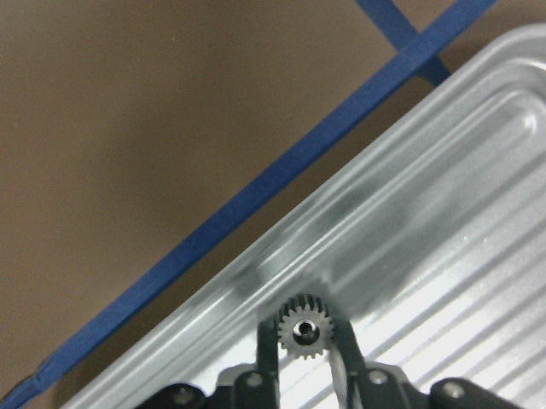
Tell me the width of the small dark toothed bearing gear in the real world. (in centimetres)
Approx. 2.1 centimeters.
